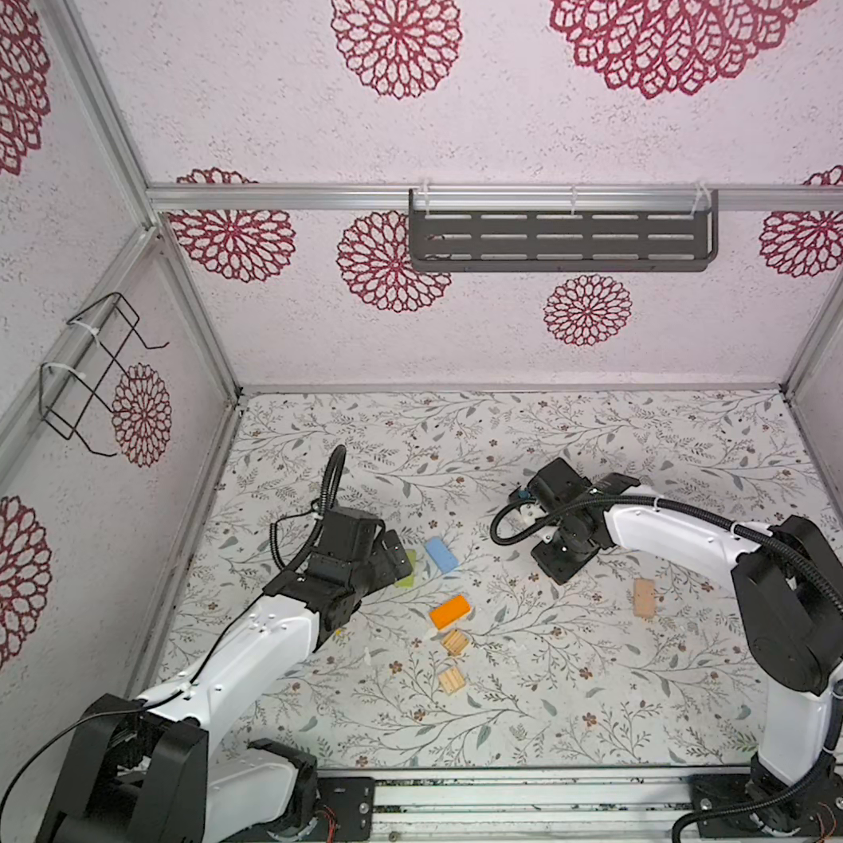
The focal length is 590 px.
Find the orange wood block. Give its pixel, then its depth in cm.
(443, 615), 92.6 cm
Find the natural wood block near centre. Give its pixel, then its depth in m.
(455, 642), 0.884 m
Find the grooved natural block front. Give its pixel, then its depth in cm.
(452, 680), 85.1 cm
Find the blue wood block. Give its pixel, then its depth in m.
(444, 557), 0.983 m
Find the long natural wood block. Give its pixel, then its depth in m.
(644, 588), 0.948 m
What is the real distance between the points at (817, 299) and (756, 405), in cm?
22.7
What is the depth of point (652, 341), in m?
1.206
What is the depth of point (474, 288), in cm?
110.7
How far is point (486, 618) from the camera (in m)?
0.926
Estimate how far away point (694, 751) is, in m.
0.804
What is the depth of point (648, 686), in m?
0.859
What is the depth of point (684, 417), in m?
1.193
